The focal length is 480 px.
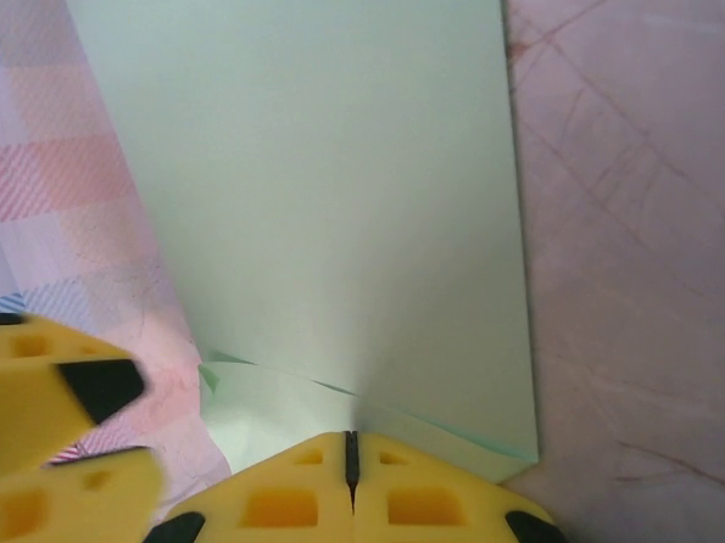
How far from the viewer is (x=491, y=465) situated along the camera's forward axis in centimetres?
7.0

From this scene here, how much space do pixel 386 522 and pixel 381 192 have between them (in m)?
0.044

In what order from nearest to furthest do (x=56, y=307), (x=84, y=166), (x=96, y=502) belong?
(x=96, y=502) → (x=84, y=166) → (x=56, y=307)

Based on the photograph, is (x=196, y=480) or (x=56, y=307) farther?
(x=56, y=307)

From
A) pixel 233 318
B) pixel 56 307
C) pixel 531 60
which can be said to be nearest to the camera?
pixel 531 60

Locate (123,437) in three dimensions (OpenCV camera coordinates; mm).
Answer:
(-154, 108, 301)

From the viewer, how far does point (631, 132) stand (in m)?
0.044

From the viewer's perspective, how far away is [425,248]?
6.6 centimetres

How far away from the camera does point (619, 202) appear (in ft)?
0.153

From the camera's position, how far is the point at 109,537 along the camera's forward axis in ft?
0.321

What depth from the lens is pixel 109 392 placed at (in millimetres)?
138

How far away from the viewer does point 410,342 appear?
75 mm

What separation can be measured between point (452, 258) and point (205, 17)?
63mm

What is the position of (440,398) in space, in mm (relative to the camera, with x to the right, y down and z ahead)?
(12, 20, 74)

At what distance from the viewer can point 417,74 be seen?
0.192 ft

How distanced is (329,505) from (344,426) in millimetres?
33

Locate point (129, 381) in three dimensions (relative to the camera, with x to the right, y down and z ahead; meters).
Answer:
(-0.069, 0.033, 0.139)

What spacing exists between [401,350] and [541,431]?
24mm

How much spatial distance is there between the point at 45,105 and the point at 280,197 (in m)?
0.166

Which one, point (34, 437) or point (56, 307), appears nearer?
point (34, 437)

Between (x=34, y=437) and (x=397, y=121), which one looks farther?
(x=34, y=437)

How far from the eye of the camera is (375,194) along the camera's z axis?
70 mm
